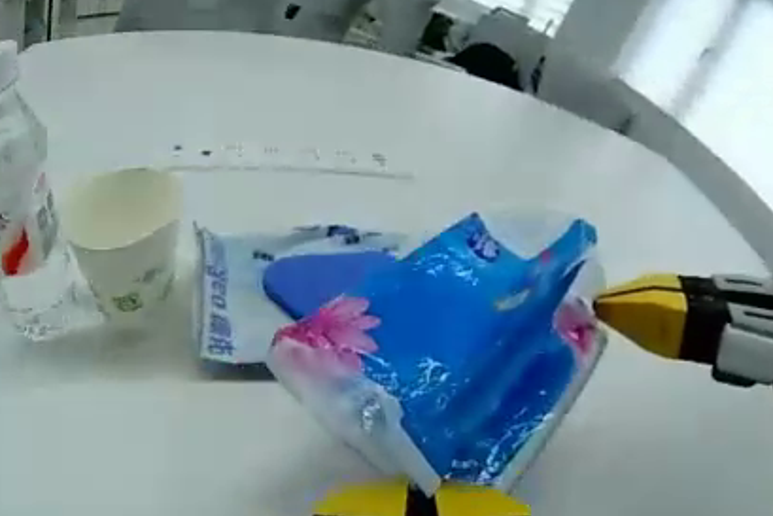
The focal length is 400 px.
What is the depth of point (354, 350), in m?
0.12
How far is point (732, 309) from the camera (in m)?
0.15
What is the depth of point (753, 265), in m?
0.70
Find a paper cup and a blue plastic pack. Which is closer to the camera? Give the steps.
Paper cup: at (135, 271), depth ≈ 18.9 cm
Blue plastic pack: at (445, 367), depth ≈ 12.5 cm
Depths: 12.5 < 18.9
Answer: blue plastic pack
